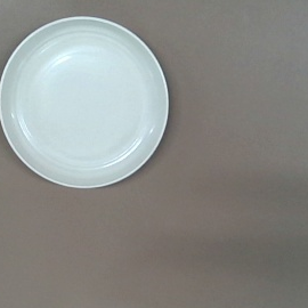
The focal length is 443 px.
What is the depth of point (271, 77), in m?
0.529
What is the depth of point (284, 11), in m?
0.509
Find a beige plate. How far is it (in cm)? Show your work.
Pixel: (83, 101)
Edge pixels: (83, 17), (83, 187)
Size in the image = 187 - 17 = 170 px
True size ≈ 19.9 cm
Depth = focal length · true size / size in the image = 443 · 19.9 / 170 = 51.9 cm
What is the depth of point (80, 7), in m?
0.508
